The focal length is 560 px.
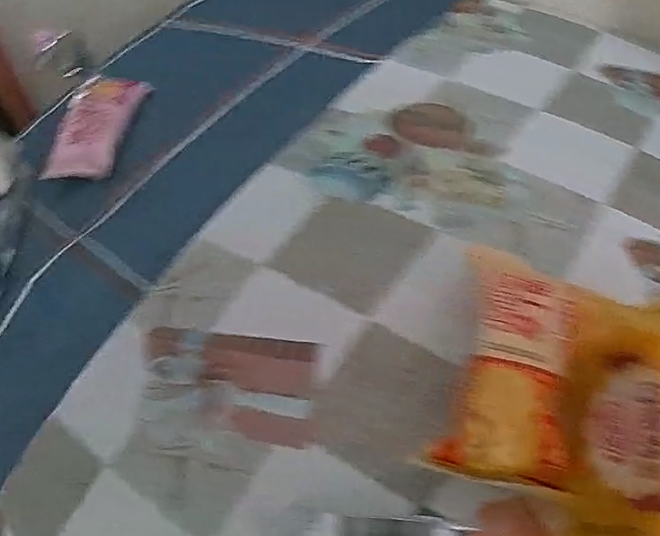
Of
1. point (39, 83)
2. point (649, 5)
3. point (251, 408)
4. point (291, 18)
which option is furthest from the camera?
point (39, 83)

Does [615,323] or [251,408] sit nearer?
[615,323]

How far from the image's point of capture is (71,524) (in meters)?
0.22

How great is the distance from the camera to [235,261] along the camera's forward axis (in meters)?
0.29

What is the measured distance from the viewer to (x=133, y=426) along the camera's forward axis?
244 mm

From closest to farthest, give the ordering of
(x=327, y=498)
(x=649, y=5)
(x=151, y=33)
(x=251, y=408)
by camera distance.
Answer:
1. (x=327, y=498)
2. (x=251, y=408)
3. (x=649, y=5)
4. (x=151, y=33)

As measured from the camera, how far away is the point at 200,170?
34.8 centimetres

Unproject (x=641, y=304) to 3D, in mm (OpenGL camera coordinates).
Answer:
(144, -12, -232)

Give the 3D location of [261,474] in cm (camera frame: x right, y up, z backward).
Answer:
(-3.0, -8.4, -21.8)

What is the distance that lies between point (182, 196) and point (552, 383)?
245 millimetres

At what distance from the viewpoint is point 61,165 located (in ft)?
1.16

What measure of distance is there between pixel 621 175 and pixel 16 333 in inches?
14.28

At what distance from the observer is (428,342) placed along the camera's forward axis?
0.791ft

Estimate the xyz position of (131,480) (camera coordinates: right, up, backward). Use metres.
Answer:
(-0.093, -0.090, -0.228)

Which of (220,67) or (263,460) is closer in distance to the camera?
(263,460)

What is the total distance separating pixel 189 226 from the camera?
31.8cm

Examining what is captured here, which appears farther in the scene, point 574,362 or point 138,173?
point 138,173

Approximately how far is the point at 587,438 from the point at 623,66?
31.2cm

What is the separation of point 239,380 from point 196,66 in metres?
0.30

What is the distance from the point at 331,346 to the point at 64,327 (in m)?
0.16

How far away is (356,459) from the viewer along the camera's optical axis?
0.21 metres

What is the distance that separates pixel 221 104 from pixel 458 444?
305mm

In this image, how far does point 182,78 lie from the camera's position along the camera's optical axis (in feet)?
1.42
